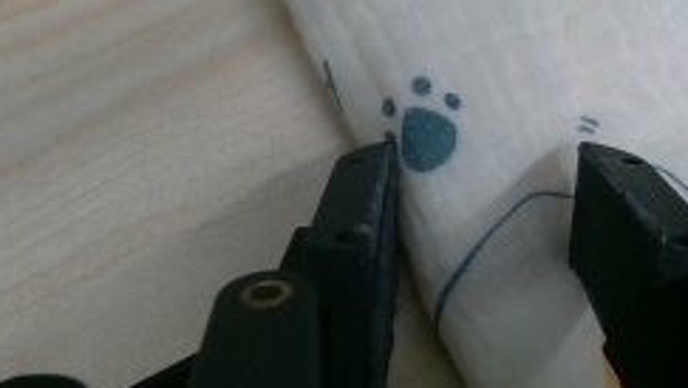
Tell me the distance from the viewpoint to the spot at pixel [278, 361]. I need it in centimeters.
Depth: 6.0 centimeters.
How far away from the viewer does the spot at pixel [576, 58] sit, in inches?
3.8 inches, roughly.
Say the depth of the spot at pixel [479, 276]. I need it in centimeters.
I'd estimate 8.9 centimeters.
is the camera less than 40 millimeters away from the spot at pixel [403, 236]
No
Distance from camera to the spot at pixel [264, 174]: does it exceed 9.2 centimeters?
Yes
